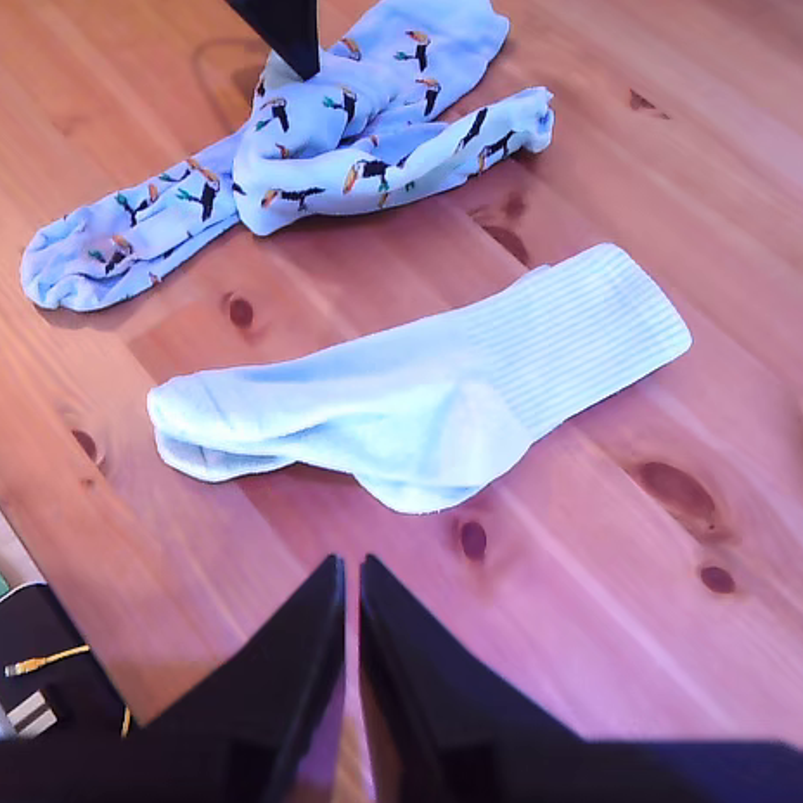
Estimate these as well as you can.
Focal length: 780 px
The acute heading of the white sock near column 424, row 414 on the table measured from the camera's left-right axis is 28 deg.
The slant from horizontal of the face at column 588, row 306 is 14 deg.
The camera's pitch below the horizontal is 61 deg.
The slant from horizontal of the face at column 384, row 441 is 36 deg.
